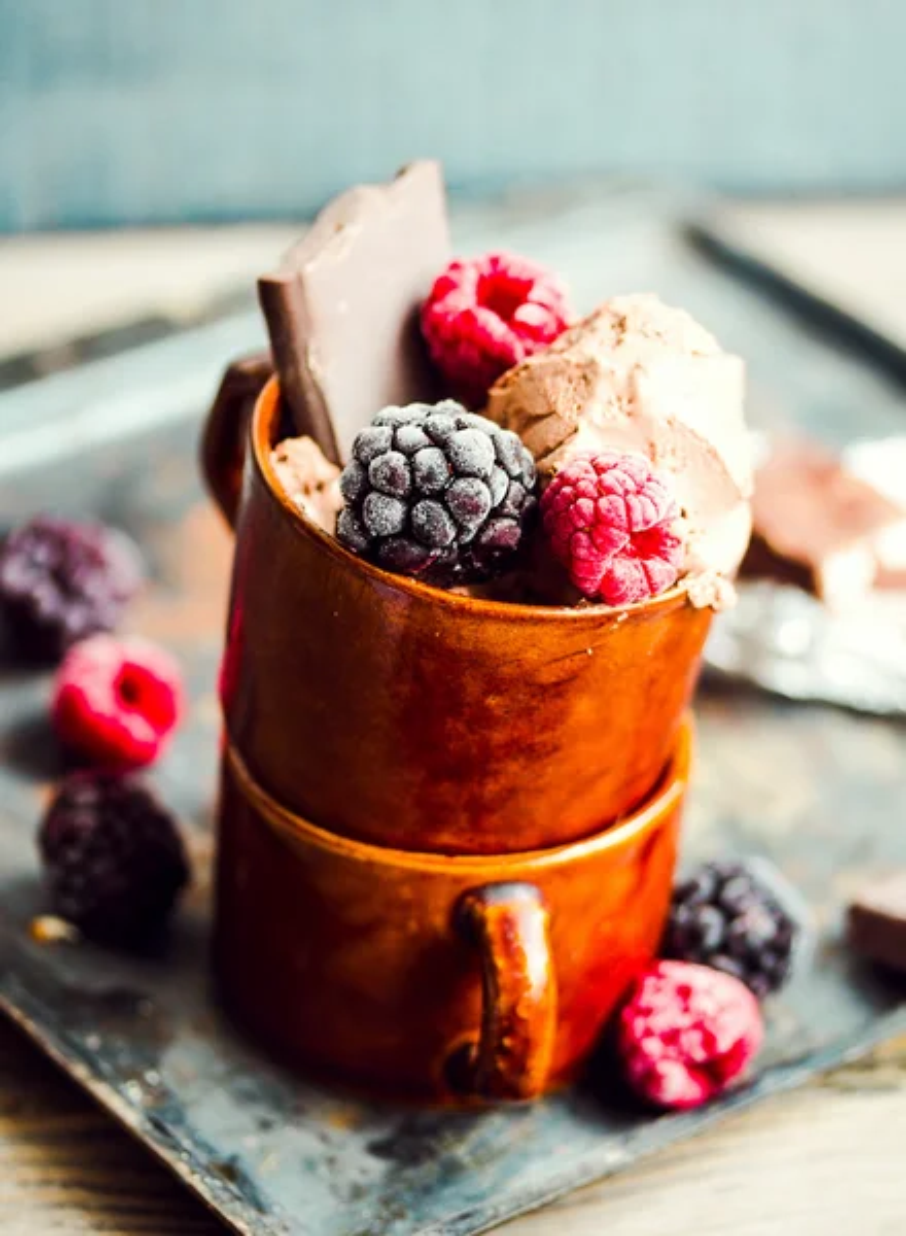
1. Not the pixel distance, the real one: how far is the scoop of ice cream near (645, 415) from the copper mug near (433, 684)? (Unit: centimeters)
4.3 cm
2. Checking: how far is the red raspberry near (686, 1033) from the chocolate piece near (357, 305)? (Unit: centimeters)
10.8 cm
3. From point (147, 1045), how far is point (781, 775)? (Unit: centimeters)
11.7 cm
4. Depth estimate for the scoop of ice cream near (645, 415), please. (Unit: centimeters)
36.3 cm
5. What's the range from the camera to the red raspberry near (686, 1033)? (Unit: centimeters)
39.6 cm
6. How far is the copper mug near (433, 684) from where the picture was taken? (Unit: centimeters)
35.9 cm
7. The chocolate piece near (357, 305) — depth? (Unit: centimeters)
37.3 cm
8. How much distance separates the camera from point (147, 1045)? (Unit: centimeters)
40.1 cm
